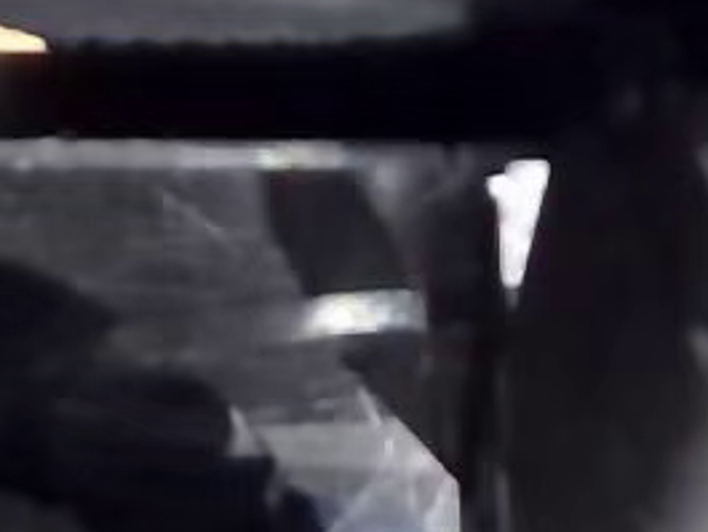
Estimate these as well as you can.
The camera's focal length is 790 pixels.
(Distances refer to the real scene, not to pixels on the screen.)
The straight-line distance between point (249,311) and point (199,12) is 5.1 cm.
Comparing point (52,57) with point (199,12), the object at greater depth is point (52,57).
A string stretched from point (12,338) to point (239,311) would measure 3.0 cm.
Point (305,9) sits 5.3 cm from the camera.
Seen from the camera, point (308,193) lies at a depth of 9.1 cm.
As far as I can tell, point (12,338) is 10.4 cm from the camera.
